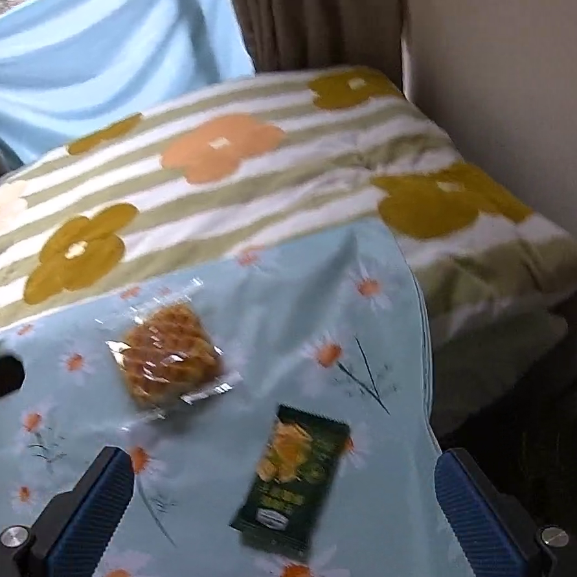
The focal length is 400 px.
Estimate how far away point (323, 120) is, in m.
0.87
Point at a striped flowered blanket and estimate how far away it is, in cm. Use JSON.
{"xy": [235, 169], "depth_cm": 81.7}
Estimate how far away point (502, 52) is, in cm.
62.4
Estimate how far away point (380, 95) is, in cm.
87.2
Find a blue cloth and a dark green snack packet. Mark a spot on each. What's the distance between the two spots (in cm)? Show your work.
Blue cloth: pixel (142, 29), depth ≈ 104.8 cm
Dark green snack packet: pixel (296, 467), depth ≈ 27.4 cm
Offset across the image ≈ 134.7 cm
Depth offset = 104.8 - 27.4 = 77.4 cm
Distance = √(offset across the image² + depth offset²) = √(134.7² + 77.4²) = 155.4 cm
